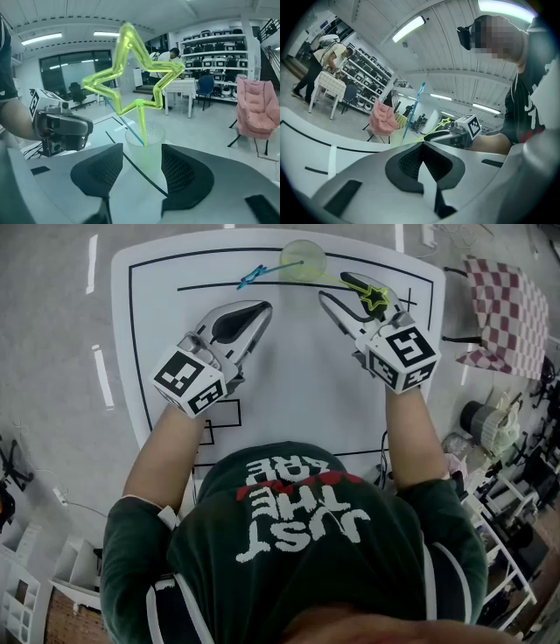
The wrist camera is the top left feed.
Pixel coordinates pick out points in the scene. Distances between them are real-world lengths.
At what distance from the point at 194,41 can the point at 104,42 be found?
406.2cm

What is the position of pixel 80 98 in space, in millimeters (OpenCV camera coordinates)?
(-2515, -516, 3373)

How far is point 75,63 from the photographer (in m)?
3.248

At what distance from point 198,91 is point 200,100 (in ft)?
1.990

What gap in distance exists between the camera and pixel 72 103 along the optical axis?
337.8 centimetres

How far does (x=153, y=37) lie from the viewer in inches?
125.44

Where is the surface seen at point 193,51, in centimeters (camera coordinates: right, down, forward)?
(167.3, -185.1, 208.3)

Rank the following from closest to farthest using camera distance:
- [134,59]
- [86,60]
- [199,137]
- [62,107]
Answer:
1. [62,107]
2. [199,137]
3. [86,60]
4. [134,59]

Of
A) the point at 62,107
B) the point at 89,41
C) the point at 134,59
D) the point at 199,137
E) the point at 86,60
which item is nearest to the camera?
the point at 62,107

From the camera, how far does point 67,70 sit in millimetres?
3165

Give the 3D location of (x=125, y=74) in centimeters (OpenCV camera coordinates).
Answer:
(-79.4, -197.3, 441.1)

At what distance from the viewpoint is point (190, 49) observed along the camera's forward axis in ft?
6.715

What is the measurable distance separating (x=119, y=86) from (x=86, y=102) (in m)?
1.872

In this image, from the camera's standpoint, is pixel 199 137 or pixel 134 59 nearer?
pixel 199 137

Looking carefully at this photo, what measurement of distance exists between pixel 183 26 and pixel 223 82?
2.616 m

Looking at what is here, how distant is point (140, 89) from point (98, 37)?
3.287 metres

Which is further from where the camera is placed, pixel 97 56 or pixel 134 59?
pixel 134 59

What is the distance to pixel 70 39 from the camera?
7.445 ft

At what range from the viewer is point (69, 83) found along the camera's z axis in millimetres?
3371

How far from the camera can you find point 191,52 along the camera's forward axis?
6.810 feet

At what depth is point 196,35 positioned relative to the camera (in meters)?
1.745

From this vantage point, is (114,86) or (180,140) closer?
(180,140)

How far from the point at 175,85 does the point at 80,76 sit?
4209mm
